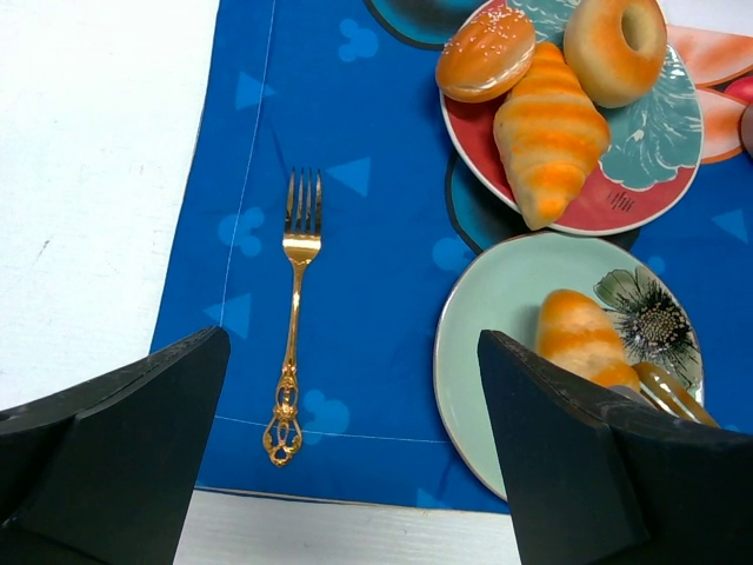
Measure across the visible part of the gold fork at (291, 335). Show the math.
Real span: about 21.1 cm
Opposite edges: (279, 466), (308, 171)
Span in pixels = sqrt((308 - 279)^2 + (466 - 171)^2) = 296 px
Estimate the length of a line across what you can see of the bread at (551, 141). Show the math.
Real span: about 7.8 cm
Opposite edges: (499, 111), (594, 167)
Span in pixels = sqrt((594 - 499)^2 + (167 - 111)^2) = 110 px
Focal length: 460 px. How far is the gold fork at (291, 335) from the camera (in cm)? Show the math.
Depth = focal length * real span / span in pixels = 460 * 21.1 / 296 = 32.8 cm
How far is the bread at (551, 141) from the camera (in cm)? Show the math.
Depth = focal length * real span / span in pixels = 460 * 7.8 / 110 = 32.6 cm
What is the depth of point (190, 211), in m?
0.335
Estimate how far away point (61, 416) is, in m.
0.076
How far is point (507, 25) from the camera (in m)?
0.314
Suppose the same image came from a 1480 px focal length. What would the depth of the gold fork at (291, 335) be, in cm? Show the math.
Depth = focal length * real span / span in pixels = 1480 * 21.1 / 296 = 105.5 cm
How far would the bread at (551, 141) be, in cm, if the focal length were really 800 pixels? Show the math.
Depth = focal length * real span / span in pixels = 800 * 7.8 / 110 = 56.7 cm
